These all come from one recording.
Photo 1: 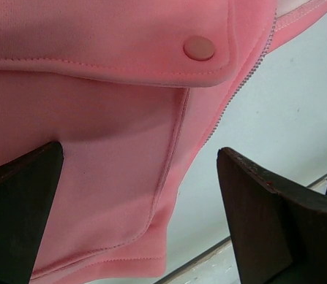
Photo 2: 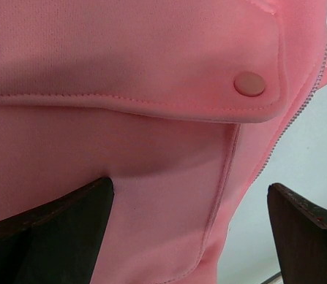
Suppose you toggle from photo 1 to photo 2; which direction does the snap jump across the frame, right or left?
right
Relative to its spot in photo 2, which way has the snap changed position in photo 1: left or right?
left
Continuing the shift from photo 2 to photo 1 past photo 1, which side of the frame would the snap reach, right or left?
left
